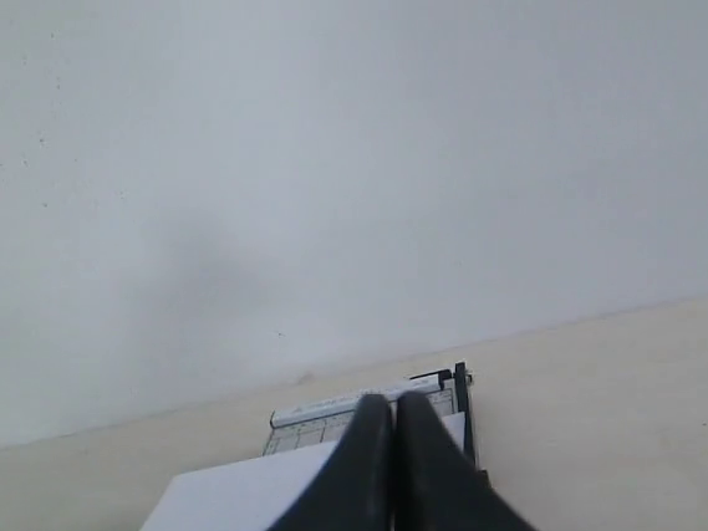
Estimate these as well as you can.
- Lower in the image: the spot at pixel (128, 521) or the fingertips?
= the spot at pixel (128, 521)
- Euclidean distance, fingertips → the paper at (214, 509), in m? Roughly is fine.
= 0.42
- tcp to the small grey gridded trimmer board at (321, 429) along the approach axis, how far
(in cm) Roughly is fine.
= 36
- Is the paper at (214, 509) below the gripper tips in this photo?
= yes
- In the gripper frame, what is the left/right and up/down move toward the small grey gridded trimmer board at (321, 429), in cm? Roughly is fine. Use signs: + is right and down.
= -6, 25
